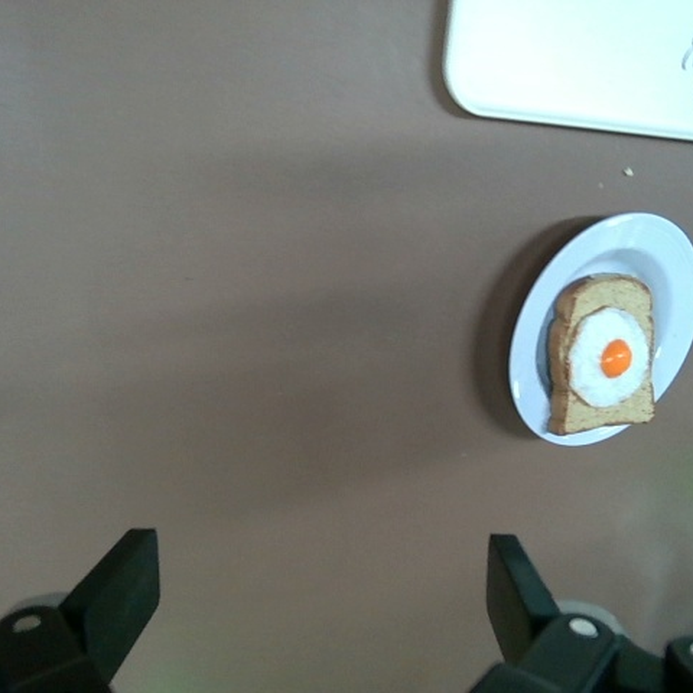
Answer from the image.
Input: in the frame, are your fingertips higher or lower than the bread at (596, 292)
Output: Lower.
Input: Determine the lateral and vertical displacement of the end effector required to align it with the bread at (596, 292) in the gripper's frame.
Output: 21.8 cm to the right and 8.6 cm up.
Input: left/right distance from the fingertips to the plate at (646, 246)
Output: 25.9 cm to the right.
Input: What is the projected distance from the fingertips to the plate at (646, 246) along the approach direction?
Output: 33.2 cm.
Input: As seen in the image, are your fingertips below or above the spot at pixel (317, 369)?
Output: Below.
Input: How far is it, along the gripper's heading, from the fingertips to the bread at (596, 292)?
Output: 33.4 cm.
